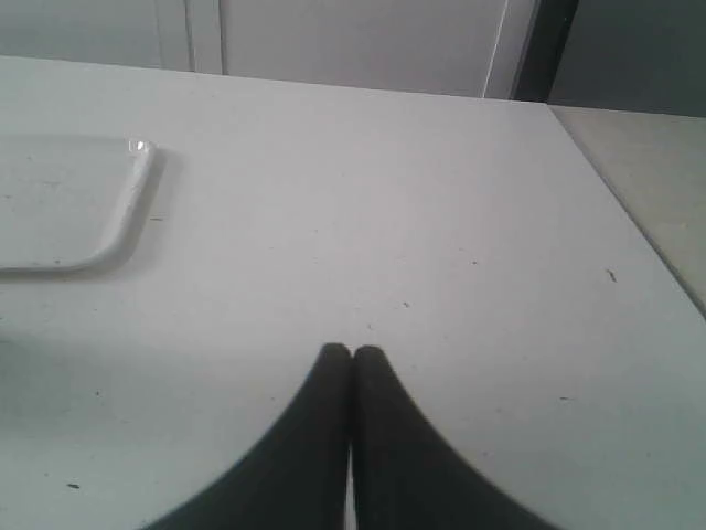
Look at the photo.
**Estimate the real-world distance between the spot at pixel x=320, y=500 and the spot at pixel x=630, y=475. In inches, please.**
11.1 inches.

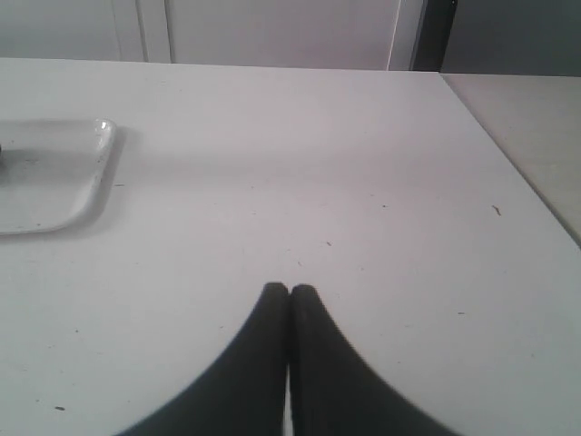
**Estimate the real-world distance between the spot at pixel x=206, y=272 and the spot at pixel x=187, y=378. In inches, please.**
3.4 inches.

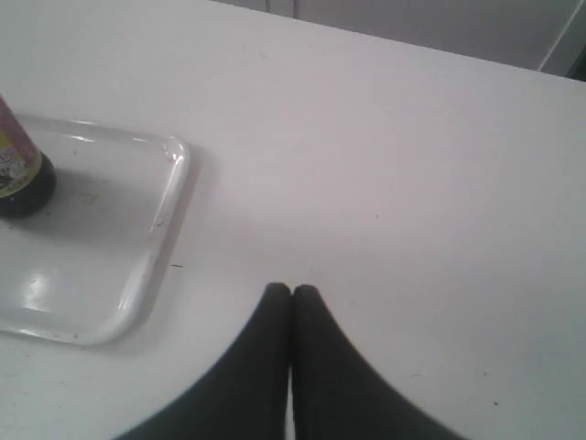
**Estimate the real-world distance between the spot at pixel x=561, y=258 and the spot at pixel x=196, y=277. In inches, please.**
11.7 inches.

